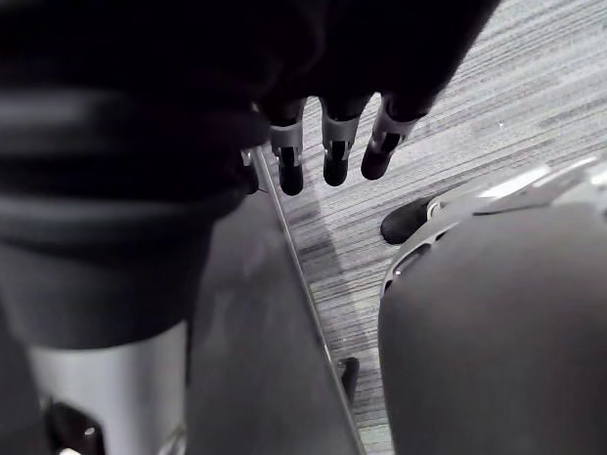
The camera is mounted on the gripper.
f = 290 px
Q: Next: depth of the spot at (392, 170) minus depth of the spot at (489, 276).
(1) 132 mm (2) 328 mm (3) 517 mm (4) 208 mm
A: 3
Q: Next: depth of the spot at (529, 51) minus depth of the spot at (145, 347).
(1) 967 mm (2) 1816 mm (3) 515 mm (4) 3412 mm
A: 3
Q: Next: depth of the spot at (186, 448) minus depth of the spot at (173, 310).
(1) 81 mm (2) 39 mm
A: 1
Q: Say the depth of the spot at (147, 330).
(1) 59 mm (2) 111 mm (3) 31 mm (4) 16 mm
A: 1
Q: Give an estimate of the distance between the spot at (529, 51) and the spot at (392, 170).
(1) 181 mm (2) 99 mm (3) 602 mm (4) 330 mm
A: 4
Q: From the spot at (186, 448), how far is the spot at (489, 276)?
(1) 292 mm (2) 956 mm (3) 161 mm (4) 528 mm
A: 3
